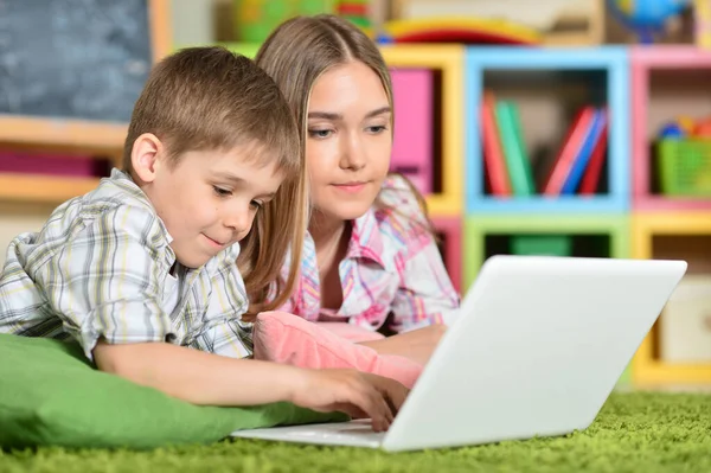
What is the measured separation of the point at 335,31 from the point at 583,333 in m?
0.82

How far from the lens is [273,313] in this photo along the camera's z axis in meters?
1.28

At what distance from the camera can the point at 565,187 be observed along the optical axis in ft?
9.05

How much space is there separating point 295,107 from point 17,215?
118 cm

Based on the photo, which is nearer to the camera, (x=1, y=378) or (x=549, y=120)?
(x=1, y=378)

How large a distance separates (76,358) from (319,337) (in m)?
0.29

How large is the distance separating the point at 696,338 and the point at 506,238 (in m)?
0.54

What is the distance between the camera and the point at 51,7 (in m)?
2.51

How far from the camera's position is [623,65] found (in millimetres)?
2732

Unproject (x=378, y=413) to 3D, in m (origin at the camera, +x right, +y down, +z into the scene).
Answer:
(0.02, 0.17, 1.07)

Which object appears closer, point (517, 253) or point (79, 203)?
point (79, 203)

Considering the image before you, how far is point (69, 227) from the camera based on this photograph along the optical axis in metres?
1.19

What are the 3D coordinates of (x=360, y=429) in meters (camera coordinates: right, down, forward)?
(0.01, 0.20, 1.12)

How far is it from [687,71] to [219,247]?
2076 mm

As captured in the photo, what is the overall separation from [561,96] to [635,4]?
0.35 meters

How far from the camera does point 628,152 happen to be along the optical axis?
2.73 meters

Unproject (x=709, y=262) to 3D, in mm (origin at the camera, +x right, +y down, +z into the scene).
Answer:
(988, 73, 3068)

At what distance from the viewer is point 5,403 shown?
1025 millimetres

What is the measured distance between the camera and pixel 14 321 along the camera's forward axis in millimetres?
1256

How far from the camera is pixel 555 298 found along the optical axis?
37.3 inches

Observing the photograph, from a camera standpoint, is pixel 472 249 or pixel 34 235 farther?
pixel 472 249

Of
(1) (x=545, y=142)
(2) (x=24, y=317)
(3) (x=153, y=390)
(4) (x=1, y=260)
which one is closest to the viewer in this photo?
(3) (x=153, y=390)

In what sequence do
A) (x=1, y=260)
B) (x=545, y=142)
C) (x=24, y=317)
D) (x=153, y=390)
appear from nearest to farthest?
(x=153, y=390) < (x=24, y=317) < (x=1, y=260) < (x=545, y=142)
